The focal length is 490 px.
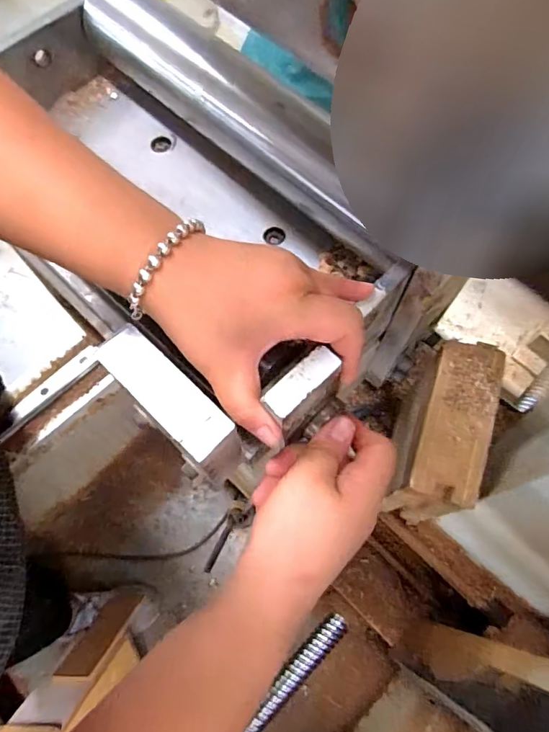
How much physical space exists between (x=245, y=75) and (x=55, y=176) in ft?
0.729

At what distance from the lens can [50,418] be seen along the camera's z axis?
807 millimetres

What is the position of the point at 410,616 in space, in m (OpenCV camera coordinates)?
(0.172, 0.319, 0.604)

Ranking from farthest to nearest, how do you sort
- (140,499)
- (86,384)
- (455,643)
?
(140,499) > (86,384) > (455,643)

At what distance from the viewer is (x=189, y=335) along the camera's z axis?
0.264 meters

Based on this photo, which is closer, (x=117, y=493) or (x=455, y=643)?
(x=455, y=643)

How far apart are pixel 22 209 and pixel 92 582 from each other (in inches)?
41.82

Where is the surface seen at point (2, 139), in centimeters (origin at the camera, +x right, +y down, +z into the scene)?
(-13.6, -11.3, 24.8)

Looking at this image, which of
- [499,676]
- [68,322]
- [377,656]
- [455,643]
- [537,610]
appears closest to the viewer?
[499,676]

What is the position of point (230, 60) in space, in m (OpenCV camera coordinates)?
(-0.036, -0.248, 0.408)

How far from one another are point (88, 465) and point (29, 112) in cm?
81.5

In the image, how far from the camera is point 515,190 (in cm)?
95.9

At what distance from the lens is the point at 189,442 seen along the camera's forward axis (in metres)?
0.280

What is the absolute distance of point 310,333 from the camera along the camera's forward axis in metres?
0.259

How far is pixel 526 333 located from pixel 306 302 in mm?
930

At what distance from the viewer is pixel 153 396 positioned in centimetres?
29.3

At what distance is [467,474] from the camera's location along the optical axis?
13.16 inches

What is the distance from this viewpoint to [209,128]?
432mm

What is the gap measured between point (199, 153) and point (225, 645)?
0.410 meters

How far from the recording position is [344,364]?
0.277 meters

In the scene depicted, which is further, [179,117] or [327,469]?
[179,117]

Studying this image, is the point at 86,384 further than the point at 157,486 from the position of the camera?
No

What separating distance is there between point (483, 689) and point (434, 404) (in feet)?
0.732
